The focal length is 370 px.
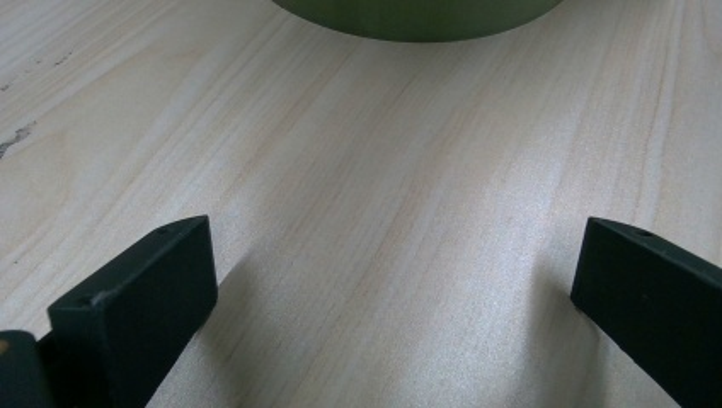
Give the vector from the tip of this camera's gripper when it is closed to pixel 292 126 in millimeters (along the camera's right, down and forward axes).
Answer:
(-32, -33, 8)

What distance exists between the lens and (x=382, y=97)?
0.13m

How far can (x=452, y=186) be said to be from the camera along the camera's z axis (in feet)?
0.37

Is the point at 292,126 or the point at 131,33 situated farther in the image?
the point at 131,33

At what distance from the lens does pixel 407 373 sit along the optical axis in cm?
8.9

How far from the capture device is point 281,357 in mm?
90

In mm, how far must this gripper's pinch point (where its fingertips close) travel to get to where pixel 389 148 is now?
26

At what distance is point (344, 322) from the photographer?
94 mm

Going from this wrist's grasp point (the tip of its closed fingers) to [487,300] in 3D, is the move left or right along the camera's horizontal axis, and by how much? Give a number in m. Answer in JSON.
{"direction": "right", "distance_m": 0.024}

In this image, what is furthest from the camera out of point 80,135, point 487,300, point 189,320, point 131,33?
point 131,33

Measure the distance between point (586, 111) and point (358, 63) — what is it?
8.1 cm

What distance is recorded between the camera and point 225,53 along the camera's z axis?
0.14 metres

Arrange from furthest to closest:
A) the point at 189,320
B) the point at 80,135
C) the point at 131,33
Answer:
the point at 131,33
the point at 80,135
the point at 189,320

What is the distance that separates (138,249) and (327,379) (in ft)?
0.17

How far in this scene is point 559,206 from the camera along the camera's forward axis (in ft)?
0.36

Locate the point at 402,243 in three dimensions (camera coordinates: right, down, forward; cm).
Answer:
(1.2, 1.1, 10.4)

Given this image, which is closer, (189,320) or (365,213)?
(189,320)

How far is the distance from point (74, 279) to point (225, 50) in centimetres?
9.1

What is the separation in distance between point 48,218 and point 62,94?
1.93 inches

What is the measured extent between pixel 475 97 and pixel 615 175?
50 mm

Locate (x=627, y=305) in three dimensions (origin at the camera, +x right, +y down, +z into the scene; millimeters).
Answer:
(53, 20, 73)

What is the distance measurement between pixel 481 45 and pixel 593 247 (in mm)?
92

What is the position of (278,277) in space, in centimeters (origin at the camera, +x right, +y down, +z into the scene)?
(-2.2, 2.0, 9.9)

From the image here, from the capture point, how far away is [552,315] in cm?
9.5

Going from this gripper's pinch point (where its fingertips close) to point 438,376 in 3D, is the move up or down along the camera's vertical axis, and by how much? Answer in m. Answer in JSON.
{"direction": "down", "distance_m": 0.034}

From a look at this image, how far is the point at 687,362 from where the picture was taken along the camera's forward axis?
0.204 feet

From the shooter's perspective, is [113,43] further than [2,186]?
Yes
